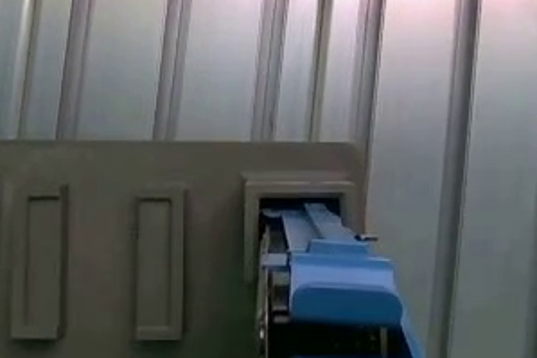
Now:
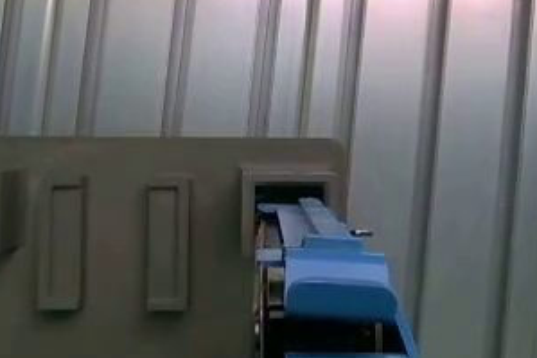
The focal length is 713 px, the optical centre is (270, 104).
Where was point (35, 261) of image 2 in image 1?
[9, 283]
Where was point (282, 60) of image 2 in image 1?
[291, 56]
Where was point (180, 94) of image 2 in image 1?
[175, 92]
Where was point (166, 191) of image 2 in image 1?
[158, 203]
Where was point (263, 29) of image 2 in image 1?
[269, 19]
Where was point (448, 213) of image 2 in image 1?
[479, 227]
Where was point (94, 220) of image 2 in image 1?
[76, 236]
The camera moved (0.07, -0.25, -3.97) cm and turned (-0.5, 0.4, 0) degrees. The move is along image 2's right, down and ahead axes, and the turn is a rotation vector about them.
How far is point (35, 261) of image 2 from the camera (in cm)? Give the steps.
In image 1: (9, 283)
Lens distortion: small
Without the rotation = (9, 283) rotated by (0.5, -0.4, 0) degrees = (4, 277)
Shift in x = 4 - 35 = -31 px
Pixels from centre = 4 - 270 = -266 px
Depth = (focal length × move right - pixels from centre × move ahead) / shift = (713 × 0.07 - (-266) × (-3.97)) / (-31) = (49.91 - 1056.02) / (-31) = -1006.11 / (-31) = 32.5 cm
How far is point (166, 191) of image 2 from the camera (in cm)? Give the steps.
In image 1: (158, 203)
Lens distortion: small
Without the rotation = (158, 203) rotated by (0.5, -0.4, 0) degrees = (153, 197)
Shift in x = 153 - 166 = -13 px
Pixels from centre = 153 - 270 = -117 px
Depth = (focal length × move right - pixels from centre × move ahead) / shift = (713 × 0.07 - (-117) × (-3.97)) / (-13) = (49.91 - 464.49) / (-13) = -414.58 / (-13) = 31.9 cm
